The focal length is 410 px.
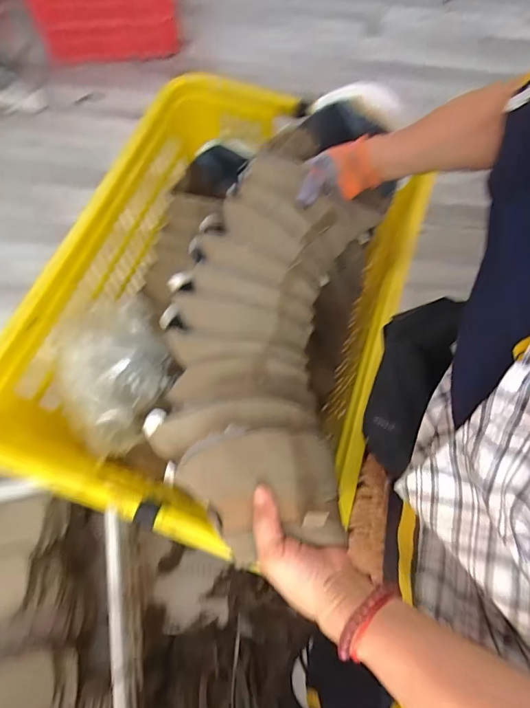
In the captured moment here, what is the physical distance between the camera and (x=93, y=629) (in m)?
0.726

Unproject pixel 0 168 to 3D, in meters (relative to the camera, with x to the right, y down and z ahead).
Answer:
(-0.734, -0.513, 1.126)

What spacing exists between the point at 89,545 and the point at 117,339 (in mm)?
427

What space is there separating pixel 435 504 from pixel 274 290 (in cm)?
30.3

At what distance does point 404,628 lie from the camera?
0.299 m

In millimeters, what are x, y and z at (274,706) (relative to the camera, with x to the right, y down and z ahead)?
(17, 603, 696)

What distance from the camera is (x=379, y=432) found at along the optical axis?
458mm

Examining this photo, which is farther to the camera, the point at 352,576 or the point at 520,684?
the point at 352,576

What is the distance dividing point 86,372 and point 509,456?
0.554 metres

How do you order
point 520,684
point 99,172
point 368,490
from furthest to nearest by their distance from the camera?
point 99,172, point 368,490, point 520,684

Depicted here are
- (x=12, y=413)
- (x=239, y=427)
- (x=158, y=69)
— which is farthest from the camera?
(x=158, y=69)

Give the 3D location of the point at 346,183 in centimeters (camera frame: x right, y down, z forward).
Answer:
(11.4, -23.7, 56.7)

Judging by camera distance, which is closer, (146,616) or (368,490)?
(368,490)

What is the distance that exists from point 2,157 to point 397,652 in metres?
1.392

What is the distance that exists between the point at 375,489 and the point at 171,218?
604 millimetres

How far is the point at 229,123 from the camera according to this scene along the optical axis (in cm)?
78.4

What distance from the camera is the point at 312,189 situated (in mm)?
557

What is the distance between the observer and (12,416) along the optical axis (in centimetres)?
57.1

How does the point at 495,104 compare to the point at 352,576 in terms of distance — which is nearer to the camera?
the point at 352,576

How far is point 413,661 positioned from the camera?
0.280 m

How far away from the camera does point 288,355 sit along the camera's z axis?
0.510 meters

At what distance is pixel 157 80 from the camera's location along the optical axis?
1382 mm

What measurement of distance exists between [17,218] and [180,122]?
60.9 cm
